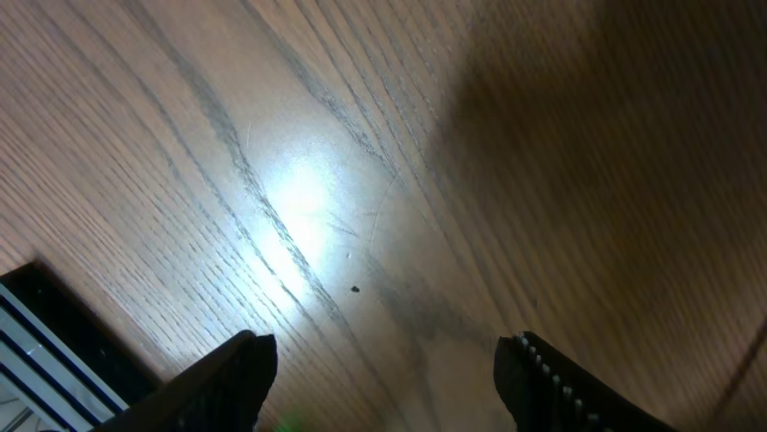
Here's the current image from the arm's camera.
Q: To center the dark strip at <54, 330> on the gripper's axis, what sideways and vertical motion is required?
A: left 19.2 cm and down 8.6 cm
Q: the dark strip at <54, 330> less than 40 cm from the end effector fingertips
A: yes
